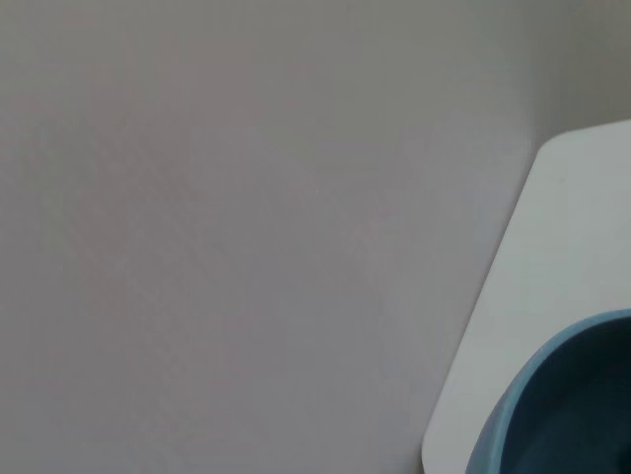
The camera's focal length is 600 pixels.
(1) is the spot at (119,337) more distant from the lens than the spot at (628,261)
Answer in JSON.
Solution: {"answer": false}
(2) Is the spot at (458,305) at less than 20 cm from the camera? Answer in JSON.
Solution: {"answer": false}
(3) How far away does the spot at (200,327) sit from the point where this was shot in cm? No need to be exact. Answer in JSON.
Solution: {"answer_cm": 30}
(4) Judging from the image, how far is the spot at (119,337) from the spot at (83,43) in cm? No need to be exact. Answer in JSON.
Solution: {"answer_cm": 13}
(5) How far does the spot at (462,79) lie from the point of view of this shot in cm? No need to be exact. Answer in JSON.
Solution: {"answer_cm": 52}
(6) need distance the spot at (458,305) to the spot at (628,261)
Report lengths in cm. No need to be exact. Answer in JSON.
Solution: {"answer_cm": 13}
